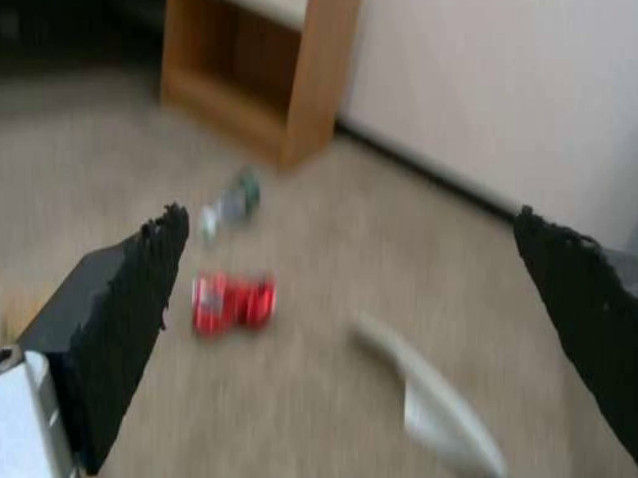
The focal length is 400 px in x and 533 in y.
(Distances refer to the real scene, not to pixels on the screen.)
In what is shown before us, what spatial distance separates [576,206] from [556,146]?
13.1 centimetres

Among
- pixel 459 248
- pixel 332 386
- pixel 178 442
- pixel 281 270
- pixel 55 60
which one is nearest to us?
pixel 178 442

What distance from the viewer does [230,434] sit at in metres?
0.434

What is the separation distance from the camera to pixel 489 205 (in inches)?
44.38

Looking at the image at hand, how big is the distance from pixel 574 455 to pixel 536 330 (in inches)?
8.77

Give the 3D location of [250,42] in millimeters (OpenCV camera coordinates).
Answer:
(-210, -454, 1211)

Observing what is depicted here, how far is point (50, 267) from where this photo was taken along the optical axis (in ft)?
1.803

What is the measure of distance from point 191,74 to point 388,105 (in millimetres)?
565

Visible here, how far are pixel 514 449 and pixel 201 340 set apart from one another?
416 millimetres

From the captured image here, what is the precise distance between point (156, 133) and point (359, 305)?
0.585 meters

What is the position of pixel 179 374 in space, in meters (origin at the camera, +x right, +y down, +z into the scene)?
(-0.164, 0.120, 0.474)

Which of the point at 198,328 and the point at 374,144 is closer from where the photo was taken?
the point at 198,328

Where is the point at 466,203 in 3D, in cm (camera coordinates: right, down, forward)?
(40.7, -7.5, 109.7)

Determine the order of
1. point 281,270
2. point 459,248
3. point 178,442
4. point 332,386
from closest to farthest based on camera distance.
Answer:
point 178,442 → point 332,386 → point 281,270 → point 459,248

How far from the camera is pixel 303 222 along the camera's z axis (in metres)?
0.812

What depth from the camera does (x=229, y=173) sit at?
87.5cm

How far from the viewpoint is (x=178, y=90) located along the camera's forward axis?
3.386 feet

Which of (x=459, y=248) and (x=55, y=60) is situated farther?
(x=55, y=60)

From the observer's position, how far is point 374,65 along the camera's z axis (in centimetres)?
117.1

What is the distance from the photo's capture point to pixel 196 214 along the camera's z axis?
2.397ft

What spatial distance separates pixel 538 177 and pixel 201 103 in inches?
35.42

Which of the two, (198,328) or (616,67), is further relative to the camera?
(616,67)

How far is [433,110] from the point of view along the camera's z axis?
113.3cm
